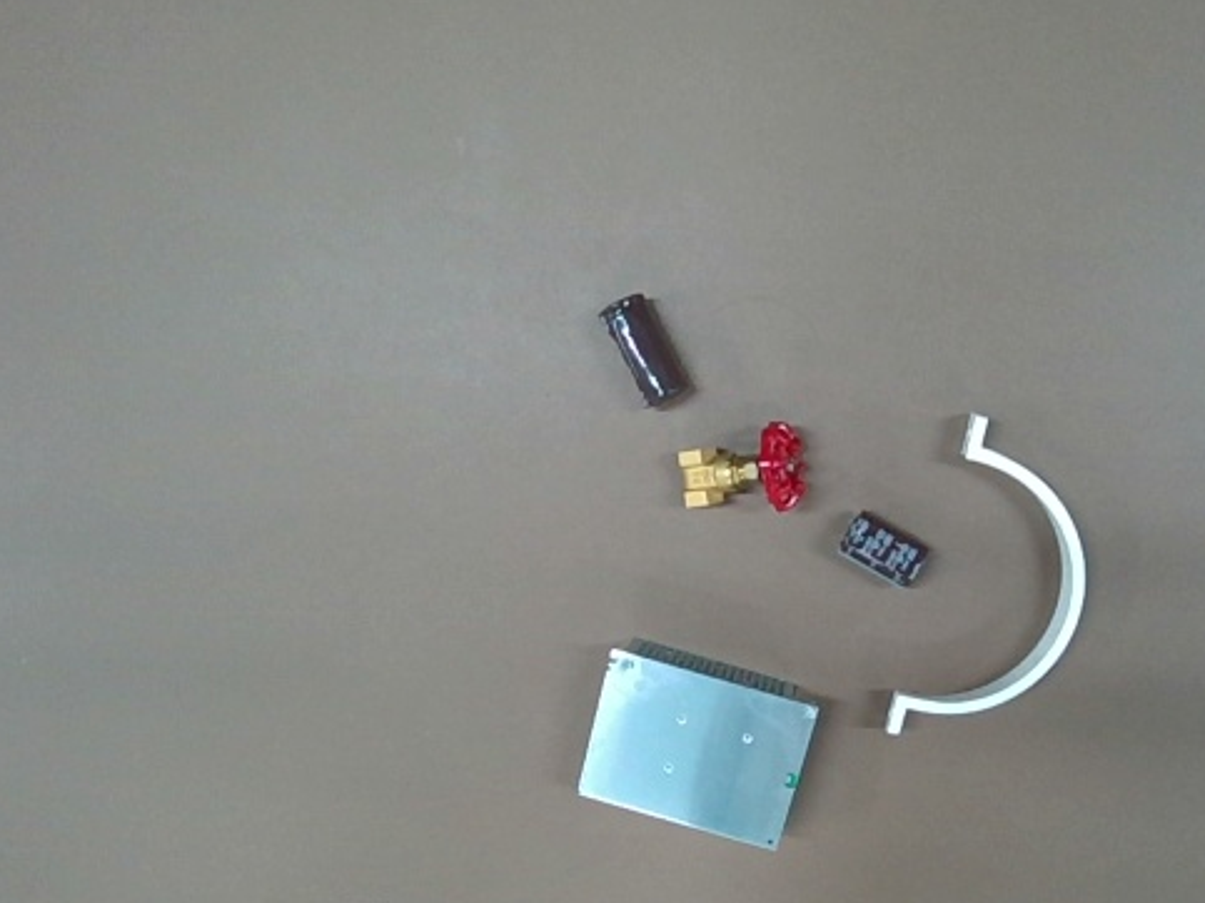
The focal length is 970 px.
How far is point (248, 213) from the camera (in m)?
0.59
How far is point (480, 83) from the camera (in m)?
0.56
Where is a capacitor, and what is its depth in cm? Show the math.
Pixel: (644, 347)
Edge pixels: (621, 298), (673, 403)
Span in the image = sqrt((673 - 621)^2 + (403 - 298)^2) = 117 px
Actual span ≈ 6.7 cm
Distance from the camera = focal length * actual span / span in the image = 970 * 6.7 / 117 = 55.5 cm
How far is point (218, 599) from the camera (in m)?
0.64
